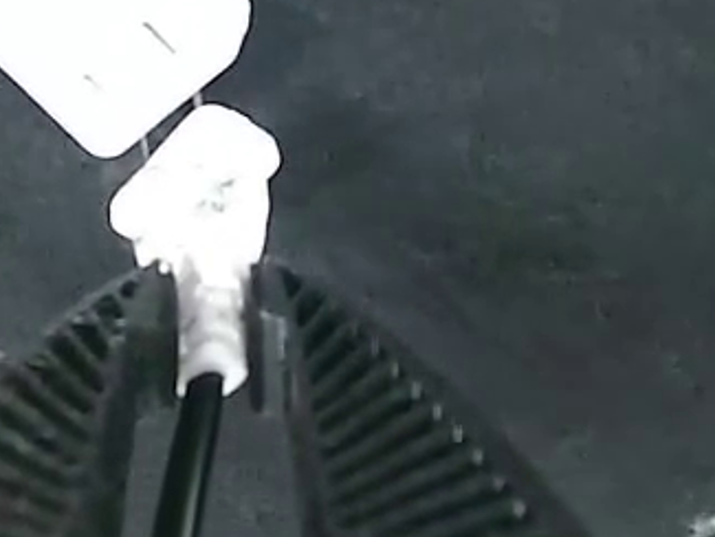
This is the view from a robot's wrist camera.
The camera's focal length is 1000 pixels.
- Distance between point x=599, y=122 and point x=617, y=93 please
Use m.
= 0.005
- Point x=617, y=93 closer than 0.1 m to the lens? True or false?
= false
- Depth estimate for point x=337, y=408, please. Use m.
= 0.106
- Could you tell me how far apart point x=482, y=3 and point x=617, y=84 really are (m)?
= 0.025
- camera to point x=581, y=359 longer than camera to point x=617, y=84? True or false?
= true
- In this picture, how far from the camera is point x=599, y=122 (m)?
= 0.162
